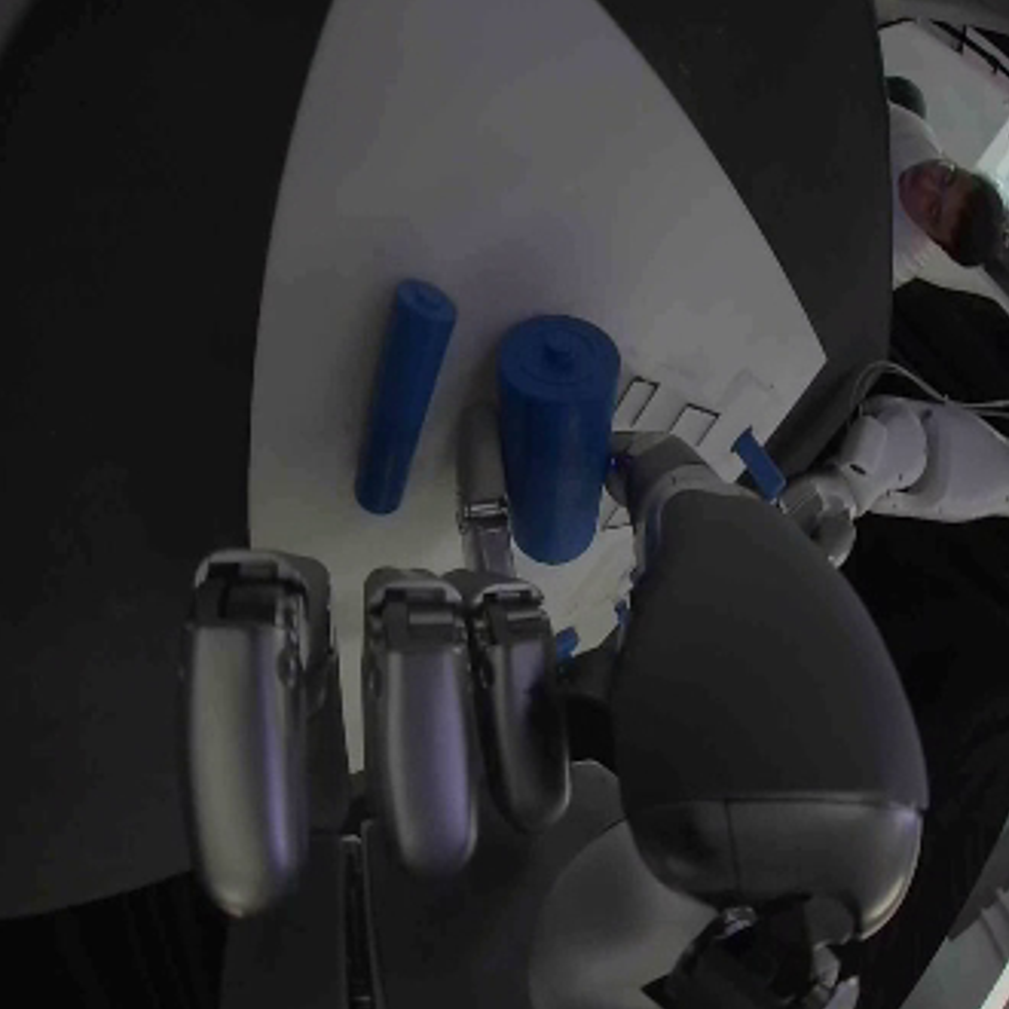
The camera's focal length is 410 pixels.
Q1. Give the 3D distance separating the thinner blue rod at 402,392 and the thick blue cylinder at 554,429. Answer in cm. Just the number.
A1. 3.8

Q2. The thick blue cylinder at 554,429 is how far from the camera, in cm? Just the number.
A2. 10.3

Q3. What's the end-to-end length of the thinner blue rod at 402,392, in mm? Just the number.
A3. 51

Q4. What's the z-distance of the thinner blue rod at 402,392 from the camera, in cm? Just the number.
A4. 8.7

